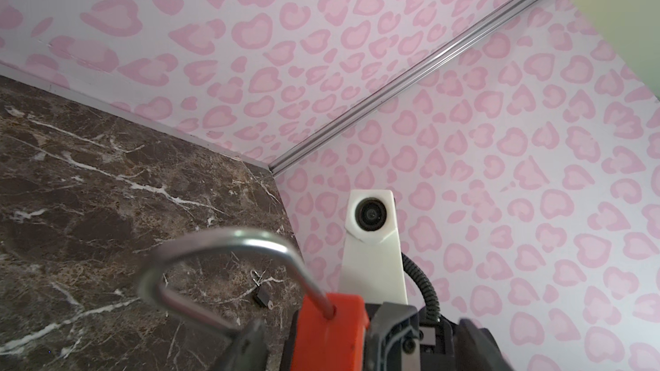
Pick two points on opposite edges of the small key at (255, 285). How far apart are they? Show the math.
Real size ~ 7.1 cm
Edges: (250, 272), (266, 308)
Size in pixels = sqrt((266 - 250)**2 + (308 - 272)**2) = 39 px
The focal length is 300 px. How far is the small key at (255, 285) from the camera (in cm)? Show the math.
Distance from the camera = focal length * real size / size in pixels = 300 * 7.1 / 39 = 54.6 cm
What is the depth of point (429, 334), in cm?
18.4
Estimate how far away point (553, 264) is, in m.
0.696
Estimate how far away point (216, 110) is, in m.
0.631
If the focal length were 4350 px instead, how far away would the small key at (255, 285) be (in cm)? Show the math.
Distance from the camera = focal length * real size / size in pixels = 4350 * 7.1 / 39 = 791.9 cm
